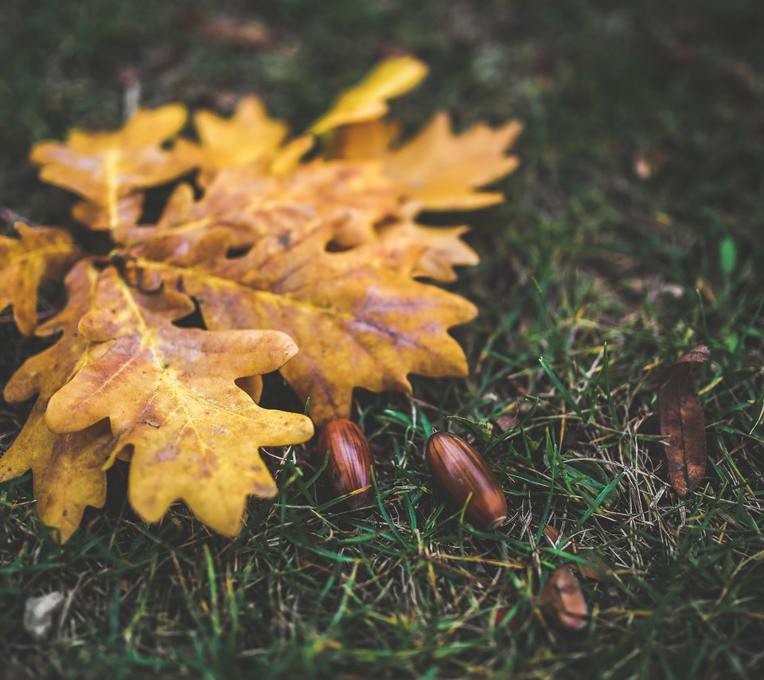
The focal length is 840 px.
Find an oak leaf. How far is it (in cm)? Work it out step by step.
Pixel: (327, 311)
Edges: (136, 261), (463, 357)
Size in pixels = √((463 − 136)² + (357 − 261)²) = 341 px
True size ≈ 9.6 cm
Distance = focal length × true size / size in pixels = 840 × 9.6 / 341 = 23.6 cm
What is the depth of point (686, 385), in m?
0.240
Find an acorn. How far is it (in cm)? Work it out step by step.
Pixel: (465, 479)
Edges: (432, 435), (499, 525)
Size in pixels = √((499 − 432)² + (525 − 435)²) = 112 px
True size ≈ 2.9 cm
Distance = focal length × true size / size in pixels = 840 × 2.9 / 112 = 21.8 cm
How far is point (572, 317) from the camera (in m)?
0.264
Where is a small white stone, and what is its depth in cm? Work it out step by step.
Pixel: (41, 614)
Edges: (29, 634), (55, 592)
Size in pixels = √((55 − 29)² + (634 − 592)²) = 49 px
True size ≈ 1.2 cm
Distance = focal length × true size / size in pixels = 840 × 1.2 / 49 = 20.6 cm
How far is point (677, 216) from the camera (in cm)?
30.0
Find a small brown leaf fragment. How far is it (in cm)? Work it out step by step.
Pixel: (684, 423)
Edges: (682, 357), (685, 493)
Size in pixels = √((685 − 682)² + (493 − 357)²) = 136 px
True size ≈ 3.8 cm
Distance = focal length × true size / size in pixels = 840 × 3.8 / 136 = 23.5 cm
